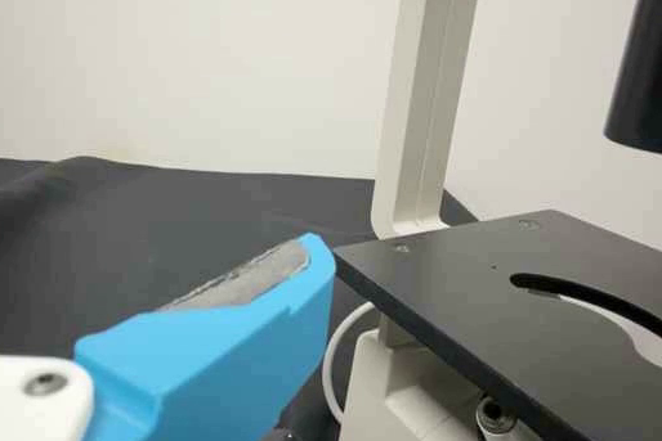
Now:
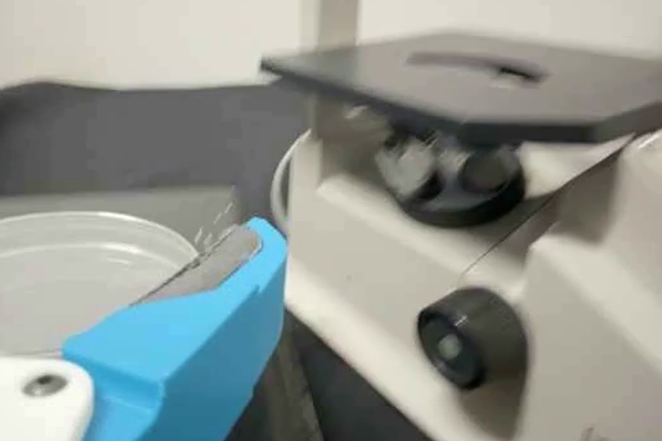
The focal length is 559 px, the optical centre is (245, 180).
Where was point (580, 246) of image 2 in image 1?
out of view
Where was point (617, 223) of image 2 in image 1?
out of view
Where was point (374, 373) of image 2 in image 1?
out of view
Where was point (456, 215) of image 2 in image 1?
out of view
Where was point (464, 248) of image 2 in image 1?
out of view
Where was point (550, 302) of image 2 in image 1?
out of view
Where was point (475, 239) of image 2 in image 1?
out of view
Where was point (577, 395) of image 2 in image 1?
out of view
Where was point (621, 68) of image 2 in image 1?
out of view
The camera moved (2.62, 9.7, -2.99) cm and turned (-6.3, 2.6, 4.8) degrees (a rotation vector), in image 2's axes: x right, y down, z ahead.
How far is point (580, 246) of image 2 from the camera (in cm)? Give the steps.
Match in image 1: out of view, so can't triangulate
Estimated depth ≈ 24.5 cm
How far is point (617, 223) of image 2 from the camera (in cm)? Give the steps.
Match in image 1: out of view, so can't triangulate
Estimated depth ≈ 23.8 cm
